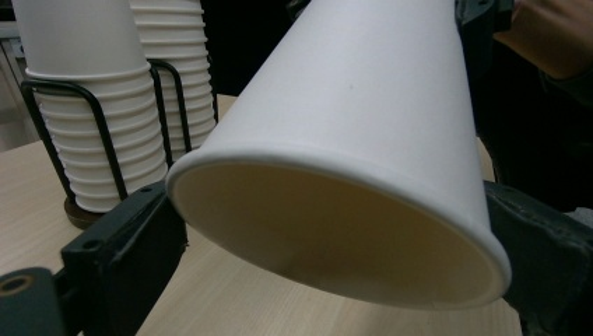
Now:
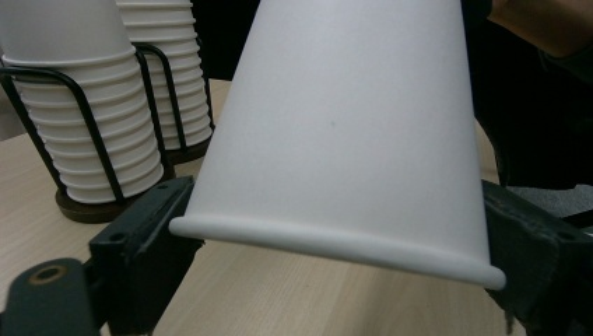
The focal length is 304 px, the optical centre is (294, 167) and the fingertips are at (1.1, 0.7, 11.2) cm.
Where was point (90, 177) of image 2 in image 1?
[99, 186]
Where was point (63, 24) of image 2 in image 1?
[85, 41]
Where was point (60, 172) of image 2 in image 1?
[71, 181]
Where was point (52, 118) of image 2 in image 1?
[67, 128]
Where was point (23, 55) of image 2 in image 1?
[45, 69]
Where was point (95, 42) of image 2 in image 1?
[114, 58]
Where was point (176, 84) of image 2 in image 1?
[186, 99]
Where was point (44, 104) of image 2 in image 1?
[61, 115]
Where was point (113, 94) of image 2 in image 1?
[127, 107]
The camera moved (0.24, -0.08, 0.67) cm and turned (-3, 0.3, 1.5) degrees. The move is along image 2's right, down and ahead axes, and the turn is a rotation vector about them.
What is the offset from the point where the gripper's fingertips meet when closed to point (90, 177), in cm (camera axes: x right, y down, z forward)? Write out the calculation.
Same point in image 1: (99, 186)
Lens distortion: small
With the camera's turn undone = (99, 186) rotated by (3, -0.3, -1.5) degrees = (98, 175)
Parallax in x = 98 − 90 = 8 px, too small to triangulate
Depth by eye ≈ 25.0 cm
Right of the camera ≈ -17.0 cm
Down from the camera ≈ 0.8 cm
Offset = (right, down, depth) − fingertips = (-17.0, 0.8, 25.0) − (1.1, 0.7, 11.2) = (-18.1, 0.1, 13.8) cm
Would the fingertips close on that exact spot? no
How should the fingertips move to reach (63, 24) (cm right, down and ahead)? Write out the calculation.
Same point in image 1: (85, 41)
Lens distortion: small
With the camera's turn undone = (85, 41) rotated by (3, -0.3, -1.5) degrees = (74, 27)
Parallax in x = 74 − 63 = 11 px
Pixels from centre = 74 − 294 = -220 px
Depth = (focal length × move right − pixels from centre × move ahead) / parallax = (304 × 0.24 − (-220) × 0.67) / 11 = (72.96 − (-147.4)) / 11 = 220.36 / 11 = 20.0 cm
Right of the camera ≈ -15.4 cm
Down from the camera ≈ -9.5 cm
Offset = (right, down, depth) − fingertips = (-15.4, -9.5, 20.0) − (1.1, 0.7, 11.2) = (-16.5, -10.2, 8.8) cm
Would the fingertips close on that exact spot? no
